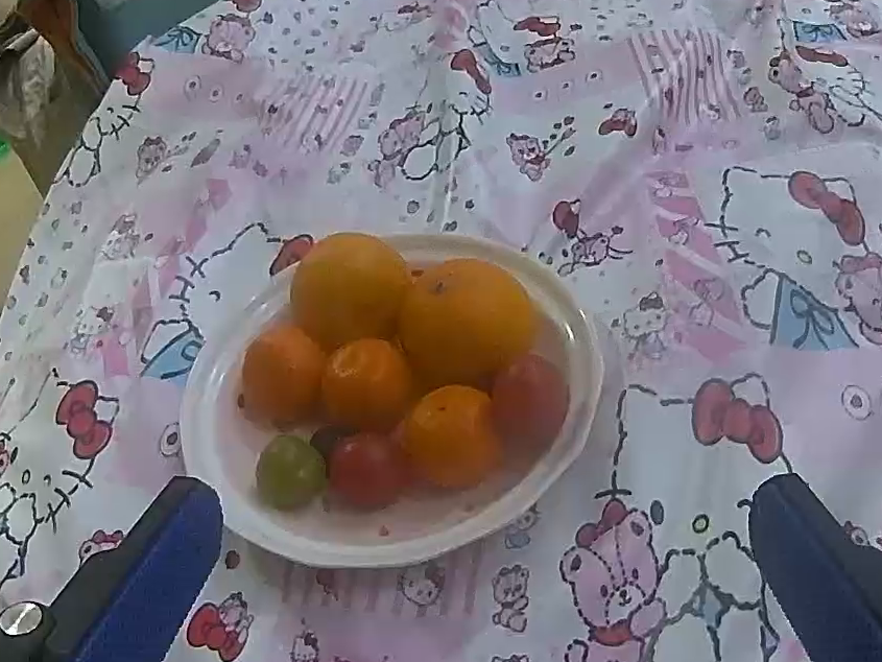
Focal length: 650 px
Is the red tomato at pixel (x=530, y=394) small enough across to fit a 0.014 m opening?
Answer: No
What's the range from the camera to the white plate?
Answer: 0.280 m
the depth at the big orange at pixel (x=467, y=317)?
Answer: 0.279 m
